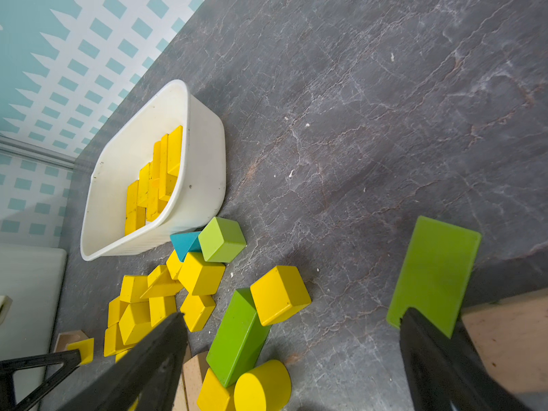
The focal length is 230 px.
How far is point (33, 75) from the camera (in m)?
0.535
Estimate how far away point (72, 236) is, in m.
0.555
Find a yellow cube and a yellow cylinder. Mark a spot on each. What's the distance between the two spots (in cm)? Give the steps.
Yellow cube: at (279, 294), depth: about 16.5 cm
Yellow cylinder: at (264, 386), depth: about 15.8 cm
Gap in the image plane: about 5.8 cm
Depth gap = 16.5 - 15.8 = 0.7 cm
Distance = sqrt(gap in the image plane^2 + depth gap^2) = sqrt(5.8^2 + 0.7^2) = 5.8 cm
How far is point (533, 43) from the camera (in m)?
0.139
